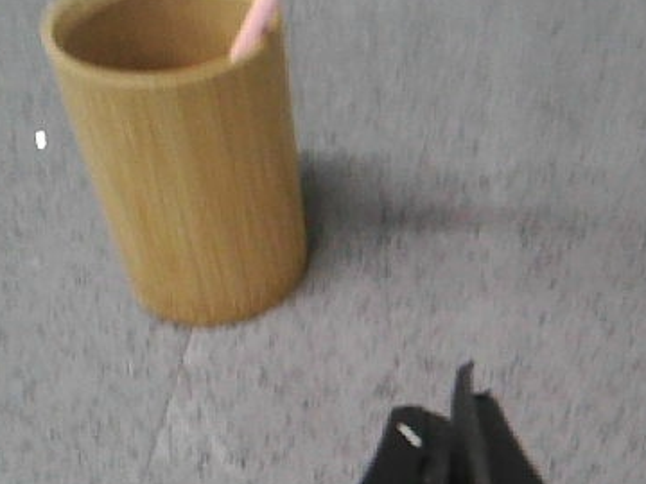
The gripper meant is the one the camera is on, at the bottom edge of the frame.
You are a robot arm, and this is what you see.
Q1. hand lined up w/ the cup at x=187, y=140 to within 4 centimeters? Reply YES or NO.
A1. NO.

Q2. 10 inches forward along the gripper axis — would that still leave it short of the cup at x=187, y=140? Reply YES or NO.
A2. NO.

